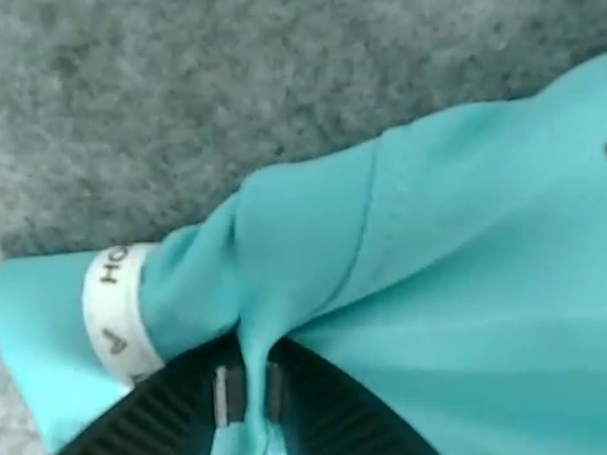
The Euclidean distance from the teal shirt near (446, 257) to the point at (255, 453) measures 58 mm.
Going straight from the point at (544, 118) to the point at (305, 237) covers 42 mm.
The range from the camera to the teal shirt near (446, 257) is 104 mm.
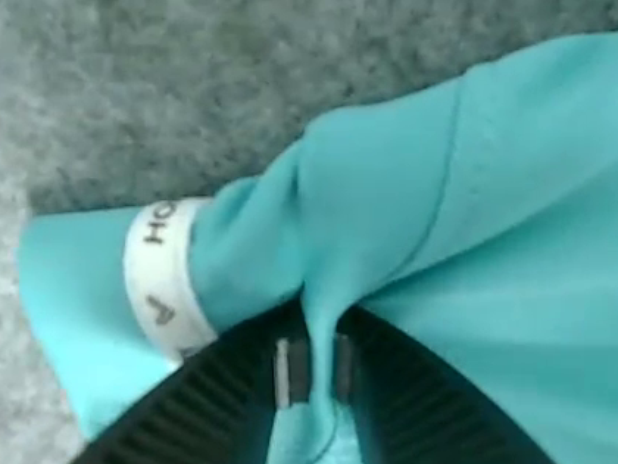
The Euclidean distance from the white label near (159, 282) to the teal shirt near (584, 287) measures 68 mm.
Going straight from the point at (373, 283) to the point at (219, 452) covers 34 mm.
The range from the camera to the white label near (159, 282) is 106 mm.
